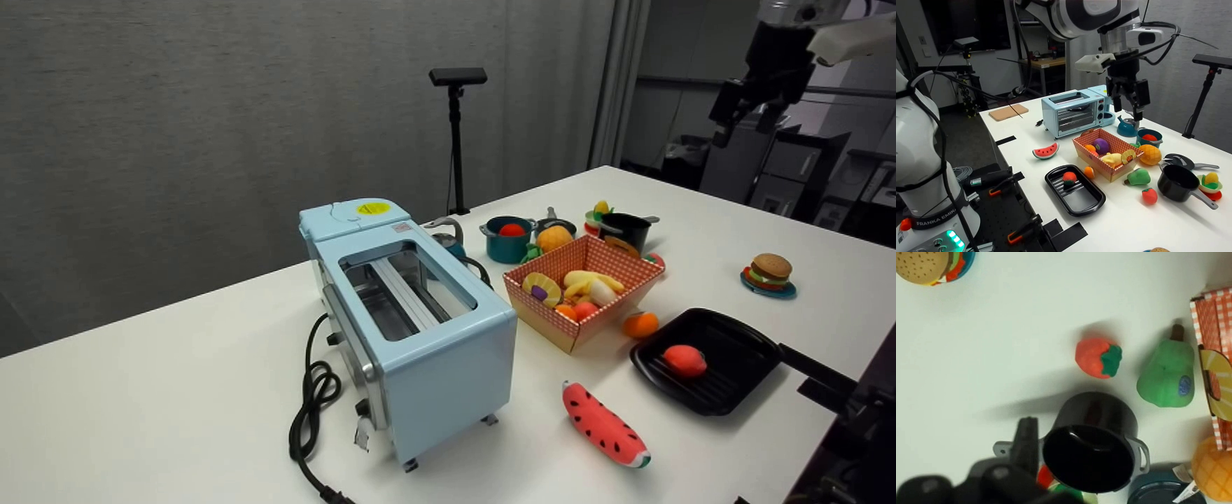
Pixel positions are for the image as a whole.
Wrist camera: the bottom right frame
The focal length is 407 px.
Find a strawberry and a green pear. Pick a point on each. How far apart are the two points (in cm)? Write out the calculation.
Strawberry: at (1097, 357), depth ≈ 47.9 cm
Green pear: at (1168, 373), depth ≈ 46.6 cm
Offset in the image plane ≈ 8.2 cm
Depth offset = 47.9 − 46.6 = 1.3 cm
Straight-line distance = √(offset in the image plane² + depth offset²) = √(8.2² + 1.3²) = 8.3 cm
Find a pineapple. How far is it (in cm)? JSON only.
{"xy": [1229, 473], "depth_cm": 49.4}
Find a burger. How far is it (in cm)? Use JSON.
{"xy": [920, 252], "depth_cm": 43.0}
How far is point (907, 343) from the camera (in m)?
0.567
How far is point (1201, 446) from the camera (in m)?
0.527
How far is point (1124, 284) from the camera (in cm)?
47.7
